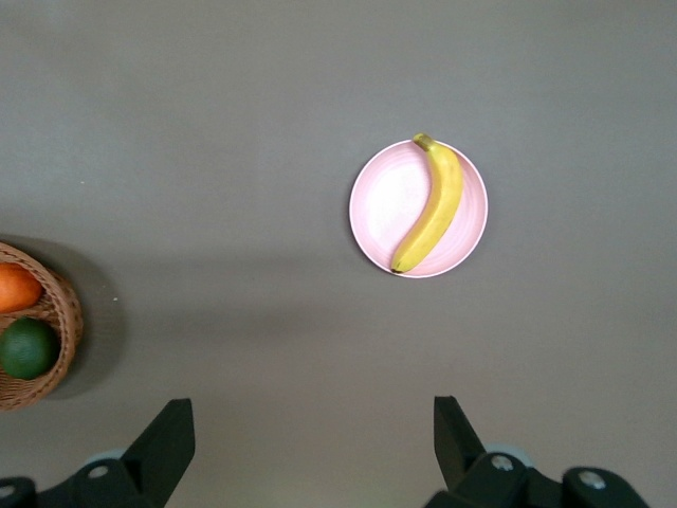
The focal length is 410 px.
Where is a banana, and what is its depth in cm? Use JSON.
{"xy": [424, 235], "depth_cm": 57.4}
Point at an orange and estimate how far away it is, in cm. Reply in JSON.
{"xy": [19, 288], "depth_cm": 54.8}
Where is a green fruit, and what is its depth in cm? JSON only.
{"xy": [29, 343], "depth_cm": 56.0}
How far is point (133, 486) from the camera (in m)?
0.099
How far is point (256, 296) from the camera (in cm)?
62.4
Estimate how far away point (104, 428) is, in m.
0.651
